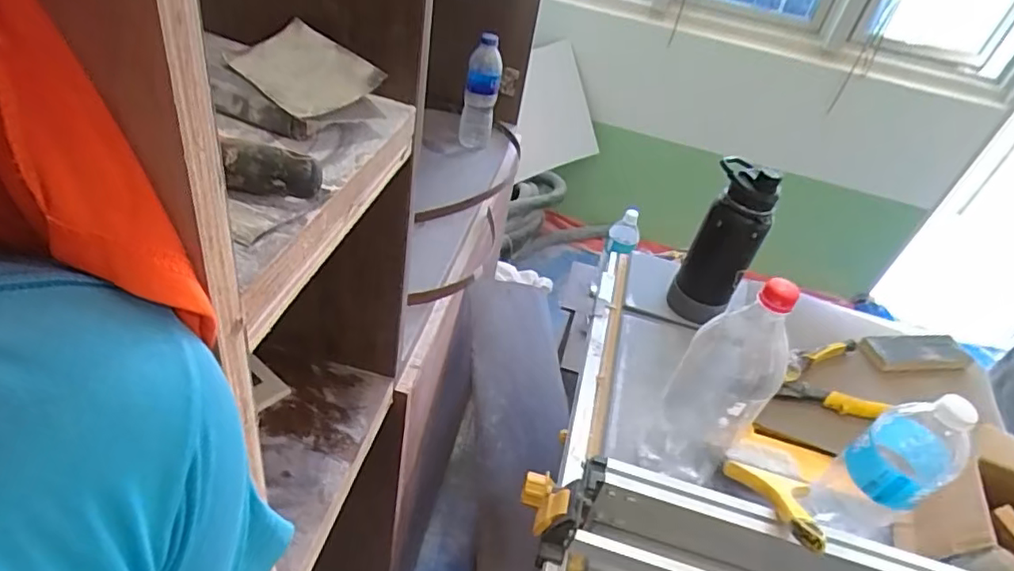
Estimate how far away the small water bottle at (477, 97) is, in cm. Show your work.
Edges: (491, 32), (472, 148)
Real size: about 22.1 cm
Size in the image = sqrt((491 - 472)^2 + (148 - 32)^2) = 118 px
Focal length: about 590 px
Distance from the camera = focal length * real size / size in the image = 590 * 22.1 / 118 = 110.5 cm
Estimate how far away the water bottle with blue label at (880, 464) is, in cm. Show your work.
Edges: (815, 520), (975, 407)
Real size: about 20.4 cm
Size in the image = sqrt((975 - 815)^2 + (520 - 407)^2) = 196 px
Distance from the camera = focal length * real size / size in the image = 590 * 20.4 / 196 = 61.4 cm
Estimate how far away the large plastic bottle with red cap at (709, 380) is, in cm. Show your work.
Edges: (781, 278), (675, 477)
Real size: about 24.2 cm
Size in the image = sqrt((781 - 675)^2 + (477 - 278)^2) = 225 px
Distance from the camera = focal length * real size / size in the image = 590 * 24.2 / 225 = 63.5 cm
